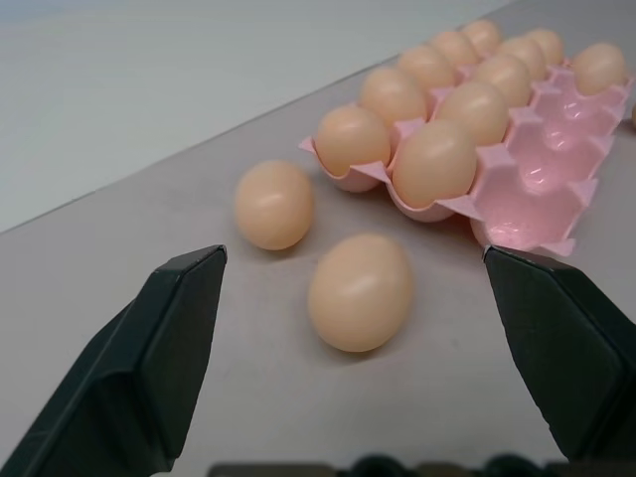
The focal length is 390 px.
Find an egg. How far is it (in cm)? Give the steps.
Pixel: (361, 288)
Endpoints: (361, 235), (361, 351)
Apparent size = 351 - 235 = 116 px
Physical size: about 4.6 cm
Distance = focal length * physical size / apparent size = 390 * 4.6 / 116 = 15.5 cm
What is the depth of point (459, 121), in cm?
20.5
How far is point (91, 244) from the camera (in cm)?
19.8
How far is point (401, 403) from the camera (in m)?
0.139
